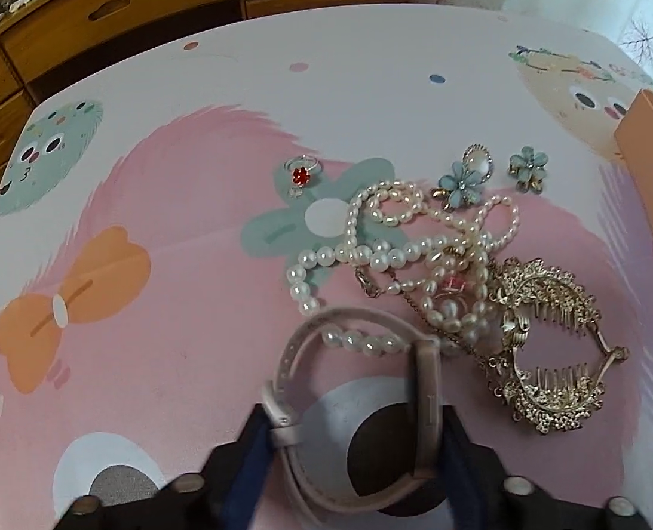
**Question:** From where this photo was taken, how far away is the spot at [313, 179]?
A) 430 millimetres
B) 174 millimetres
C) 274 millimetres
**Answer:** B

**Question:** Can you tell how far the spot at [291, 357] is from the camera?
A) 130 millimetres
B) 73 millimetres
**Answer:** A

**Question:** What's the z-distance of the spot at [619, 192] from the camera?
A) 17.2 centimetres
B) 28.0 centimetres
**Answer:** A

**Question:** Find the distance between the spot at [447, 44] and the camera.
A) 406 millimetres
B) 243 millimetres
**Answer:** B

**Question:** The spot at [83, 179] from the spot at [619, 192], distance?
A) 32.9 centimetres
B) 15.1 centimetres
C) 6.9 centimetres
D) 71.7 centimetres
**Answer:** A

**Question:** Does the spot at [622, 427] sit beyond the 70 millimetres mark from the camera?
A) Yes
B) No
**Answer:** A

